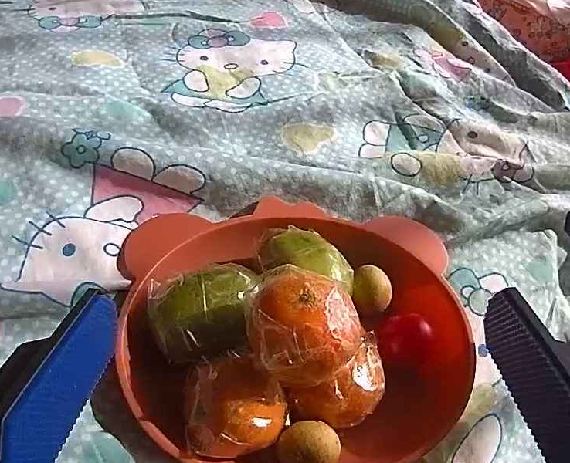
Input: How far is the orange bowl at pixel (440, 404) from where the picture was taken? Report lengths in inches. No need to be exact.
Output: 8 inches.
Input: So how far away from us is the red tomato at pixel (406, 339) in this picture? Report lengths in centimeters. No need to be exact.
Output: 21 centimeters.
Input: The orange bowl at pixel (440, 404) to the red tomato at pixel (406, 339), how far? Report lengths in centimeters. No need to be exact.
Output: 3 centimeters.
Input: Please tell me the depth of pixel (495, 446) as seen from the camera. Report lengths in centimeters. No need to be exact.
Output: 20 centimeters.
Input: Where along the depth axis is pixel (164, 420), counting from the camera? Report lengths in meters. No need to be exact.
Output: 0.18 meters.
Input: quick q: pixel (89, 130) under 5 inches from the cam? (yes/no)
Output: No.
